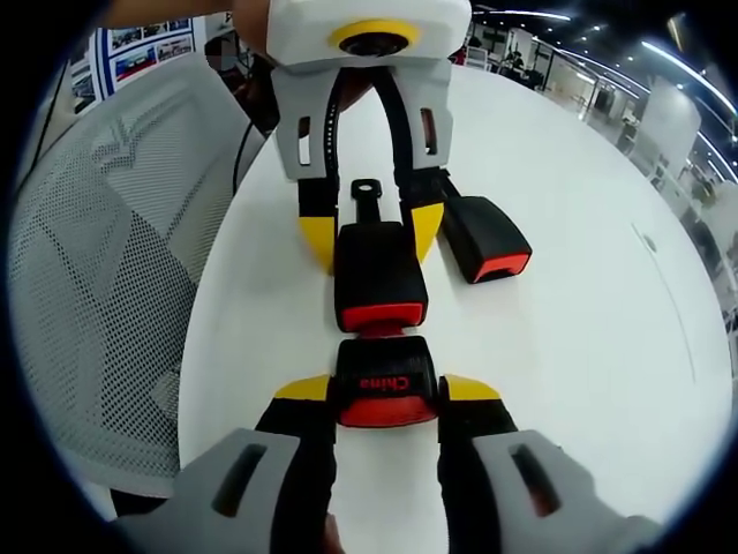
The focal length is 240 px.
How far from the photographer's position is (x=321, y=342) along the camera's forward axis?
5.82 inches

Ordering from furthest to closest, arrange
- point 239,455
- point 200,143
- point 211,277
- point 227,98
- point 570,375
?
point 227,98 > point 200,143 > point 211,277 > point 570,375 > point 239,455

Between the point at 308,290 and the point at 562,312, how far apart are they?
20.5 cm

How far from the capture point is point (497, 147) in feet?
1.06

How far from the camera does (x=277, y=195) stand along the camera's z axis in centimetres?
23.1

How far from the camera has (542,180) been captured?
28.1cm

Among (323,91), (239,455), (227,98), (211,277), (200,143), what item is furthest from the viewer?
(227,98)

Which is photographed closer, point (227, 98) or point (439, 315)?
point (439, 315)

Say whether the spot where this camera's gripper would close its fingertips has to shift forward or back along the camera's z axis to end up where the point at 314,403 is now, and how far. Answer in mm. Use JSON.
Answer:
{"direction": "back", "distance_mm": 43}

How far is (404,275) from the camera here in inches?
5.43

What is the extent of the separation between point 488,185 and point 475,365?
21.3 centimetres

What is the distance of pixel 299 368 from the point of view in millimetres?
137

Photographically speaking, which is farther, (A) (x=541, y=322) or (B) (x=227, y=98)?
(B) (x=227, y=98)

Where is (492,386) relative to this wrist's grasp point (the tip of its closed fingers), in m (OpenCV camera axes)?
(0.070, 0.007, 0.006)

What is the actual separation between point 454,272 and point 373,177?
0.453 ft

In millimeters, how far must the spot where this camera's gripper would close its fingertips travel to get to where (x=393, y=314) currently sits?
43

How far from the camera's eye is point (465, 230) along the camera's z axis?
6.46 inches

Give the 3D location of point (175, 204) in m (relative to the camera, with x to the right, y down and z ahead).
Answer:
(-0.196, -0.071, 0.172)

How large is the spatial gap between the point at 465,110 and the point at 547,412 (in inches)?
21.78

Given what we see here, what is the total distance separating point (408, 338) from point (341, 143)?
0.28m

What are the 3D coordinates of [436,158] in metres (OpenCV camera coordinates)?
(0.034, -0.067, 0.124)

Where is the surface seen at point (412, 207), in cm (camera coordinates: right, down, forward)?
(2.1, -4.2, 14.1)

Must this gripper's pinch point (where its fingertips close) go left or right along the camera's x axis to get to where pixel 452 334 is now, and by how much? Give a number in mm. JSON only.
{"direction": "right", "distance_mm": 46}

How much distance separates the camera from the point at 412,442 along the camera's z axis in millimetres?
114

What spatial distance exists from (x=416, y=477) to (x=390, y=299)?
10.4 cm

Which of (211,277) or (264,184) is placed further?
(264,184)

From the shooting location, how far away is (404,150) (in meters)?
0.12
